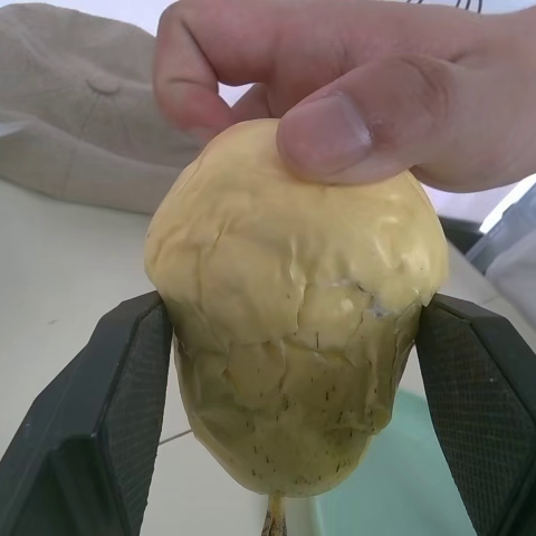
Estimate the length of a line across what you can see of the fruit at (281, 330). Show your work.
Physical span ≈ 5.8 cm
Edge pixels: (148, 277), (400, 378)
Apparent span = √((400 - 148)² + (378 - 277)²) = 271 px
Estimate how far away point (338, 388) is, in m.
0.09
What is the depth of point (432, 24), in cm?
11.2
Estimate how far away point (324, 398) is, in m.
0.09
